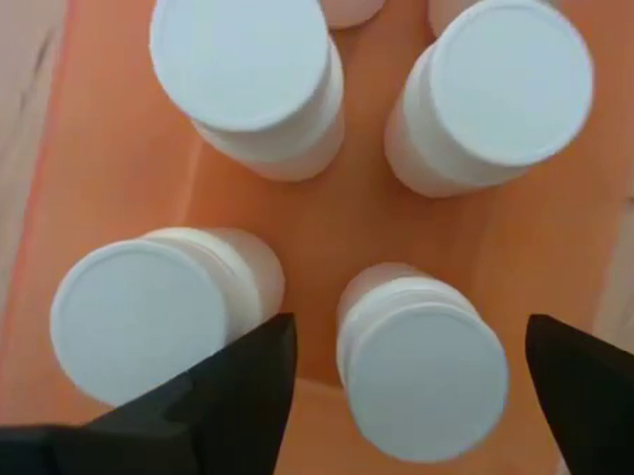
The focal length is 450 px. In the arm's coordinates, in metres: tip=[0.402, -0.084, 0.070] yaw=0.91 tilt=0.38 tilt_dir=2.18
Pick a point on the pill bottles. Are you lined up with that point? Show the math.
Pill bottles: pixel (244, 70)
Where the gripper would land: (415, 333)
Error right in the picture: about -0.039 m
Error up in the picture: about 0.056 m
Picture right, in the arm's axes = (cos(yaw), sin(yaw)) = (cos(0.91), sin(0.91)) = (0.614, 0.790)
Picture up, in the arm's axes = (-sin(yaw), cos(yaw)) = (-0.790, 0.614)
Move = error right * picture right + error up * picture up = -0.039 * (0.614, 0.790) + 0.056 * (-0.790, 0.614) = (-0.068, 0.004) m
New position = tip + move = (0.402, -0.084) + (-0.068, 0.004) = (0.334, -0.080) m
Length of the move = sqrt((-0.068)^2 + 0.004^2) = 0.068 m
Lined up (within 0.02 m)? 0.068 >= 0.02, so no
